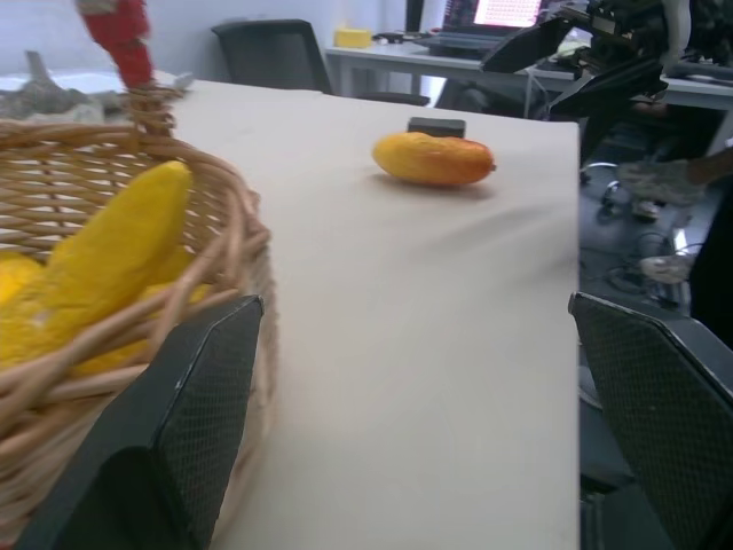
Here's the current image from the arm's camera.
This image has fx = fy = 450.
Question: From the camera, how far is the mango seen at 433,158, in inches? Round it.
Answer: That's 16 in.

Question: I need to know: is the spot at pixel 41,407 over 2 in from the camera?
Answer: yes

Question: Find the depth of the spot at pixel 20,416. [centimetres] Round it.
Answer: It's 9 cm away.

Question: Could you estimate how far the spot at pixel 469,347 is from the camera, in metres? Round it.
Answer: About 0.25 m from the camera.

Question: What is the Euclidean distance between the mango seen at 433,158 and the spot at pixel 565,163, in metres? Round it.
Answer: Roughly 0.20 m.

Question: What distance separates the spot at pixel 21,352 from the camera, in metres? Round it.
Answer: It's 0.15 m away.

